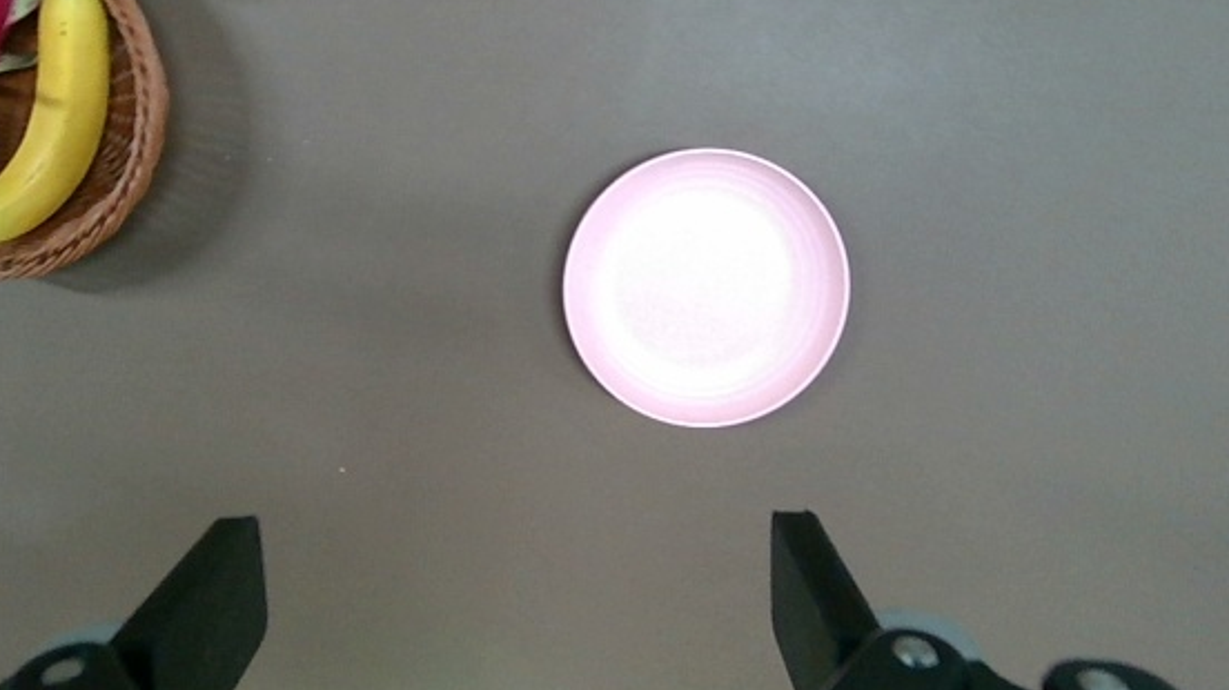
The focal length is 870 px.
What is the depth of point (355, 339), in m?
0.634
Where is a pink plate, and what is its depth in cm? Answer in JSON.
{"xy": [706, 263], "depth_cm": 61.0}
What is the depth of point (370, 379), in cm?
63.7
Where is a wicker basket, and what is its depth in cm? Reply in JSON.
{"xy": [116, 181], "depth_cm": 59.5}
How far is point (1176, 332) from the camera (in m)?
0.610
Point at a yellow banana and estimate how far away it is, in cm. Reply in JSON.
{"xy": [47, 168], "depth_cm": 56.5}
